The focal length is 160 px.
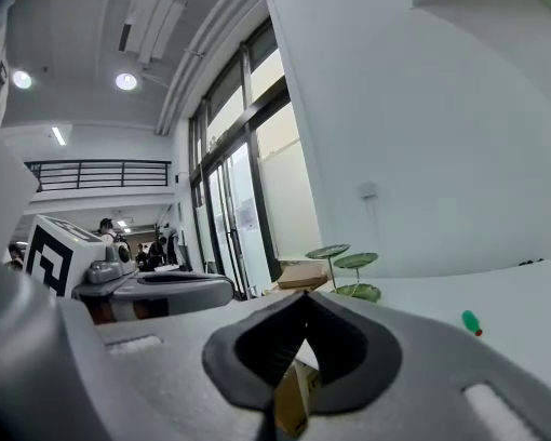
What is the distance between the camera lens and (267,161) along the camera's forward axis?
1890mm

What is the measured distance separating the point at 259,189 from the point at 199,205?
2337 millimetres

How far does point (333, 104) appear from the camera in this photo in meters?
0.883

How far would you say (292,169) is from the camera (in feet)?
5.292

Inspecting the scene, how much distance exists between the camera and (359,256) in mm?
687

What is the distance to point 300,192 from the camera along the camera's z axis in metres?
1.560

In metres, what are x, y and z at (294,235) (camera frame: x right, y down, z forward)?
(0.195, 0.154, 1.689)

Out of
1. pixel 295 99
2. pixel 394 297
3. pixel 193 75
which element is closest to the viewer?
pixel 394 297

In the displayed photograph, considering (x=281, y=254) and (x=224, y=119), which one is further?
(x=224, y=119)

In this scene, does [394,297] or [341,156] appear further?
[341,156]

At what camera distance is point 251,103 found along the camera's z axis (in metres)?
1.984

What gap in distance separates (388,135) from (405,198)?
35.8 cm

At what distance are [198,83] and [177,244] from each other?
3647 millimetres

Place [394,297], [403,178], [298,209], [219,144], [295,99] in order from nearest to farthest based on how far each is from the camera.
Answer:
[394,297] → [403,178] → [295,99] → [298,209] → [219,144]

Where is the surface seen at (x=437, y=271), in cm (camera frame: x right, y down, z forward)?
(79.9, 27.9, 56.9)

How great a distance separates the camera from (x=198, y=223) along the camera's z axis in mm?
3811

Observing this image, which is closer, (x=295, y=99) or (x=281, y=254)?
(x=295, y=99)

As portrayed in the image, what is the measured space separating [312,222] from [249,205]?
3.287 feet

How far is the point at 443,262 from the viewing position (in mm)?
545

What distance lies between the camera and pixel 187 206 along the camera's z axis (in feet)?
12.332

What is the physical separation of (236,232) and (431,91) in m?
2.582

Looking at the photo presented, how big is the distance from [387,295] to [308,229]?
1.023 meters

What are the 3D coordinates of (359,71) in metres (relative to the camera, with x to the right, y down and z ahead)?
(0.496, -0.947, 0.711)
